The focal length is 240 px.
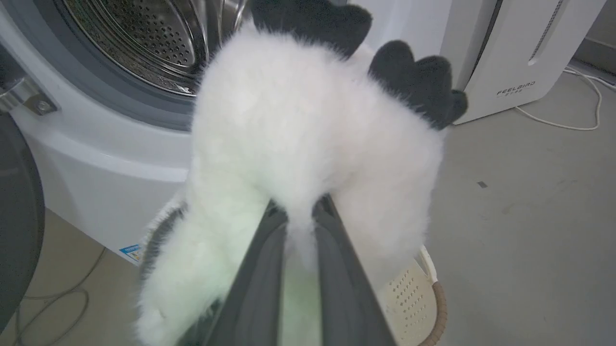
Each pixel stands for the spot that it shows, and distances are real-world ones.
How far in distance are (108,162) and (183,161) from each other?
9.4 cm

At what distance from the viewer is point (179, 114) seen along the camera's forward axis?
317 millimetres

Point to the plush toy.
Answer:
(299, 129)

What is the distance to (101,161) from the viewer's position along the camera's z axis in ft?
1.02

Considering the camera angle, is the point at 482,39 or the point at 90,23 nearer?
the point at 90,23

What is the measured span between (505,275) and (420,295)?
24.2cm

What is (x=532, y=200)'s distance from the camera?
54.5 cm

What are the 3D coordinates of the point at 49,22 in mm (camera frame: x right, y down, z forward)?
(-253, -144, 215)

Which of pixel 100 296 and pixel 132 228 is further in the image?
pixel 100 296

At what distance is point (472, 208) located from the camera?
0.55 metres

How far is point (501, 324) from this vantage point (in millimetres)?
387

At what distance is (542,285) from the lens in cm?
41.7

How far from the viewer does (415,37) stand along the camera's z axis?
0.31m

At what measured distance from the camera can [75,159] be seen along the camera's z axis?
29.1cm

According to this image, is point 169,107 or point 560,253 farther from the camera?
point 560,253

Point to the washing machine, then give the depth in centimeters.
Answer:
(96, 144), 30.6 centimeters

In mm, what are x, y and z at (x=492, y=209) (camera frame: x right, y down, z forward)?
(447, 101, 544)

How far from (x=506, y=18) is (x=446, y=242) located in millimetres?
525

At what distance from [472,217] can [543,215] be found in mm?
162
